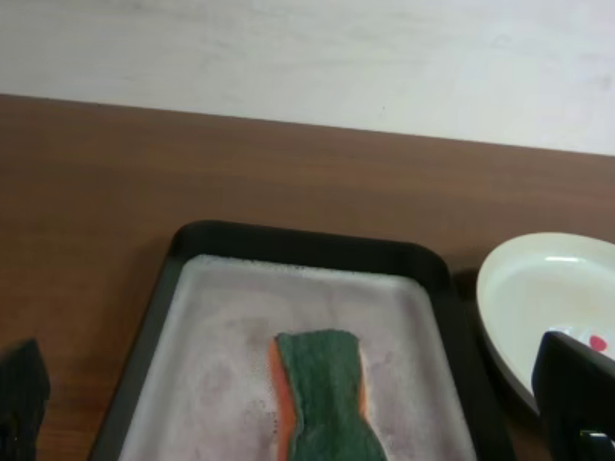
> Between saying the plate near (565,283) is on the photo's right and saying it is on the photo's left, which is the mistake, the second or the first?
[1] the second
[2] the first
[1] the second
> For someone behind the camera facing the same way, is the plate near (565,283) on their left-hand side?
[1] yes
[2] no
[2] no
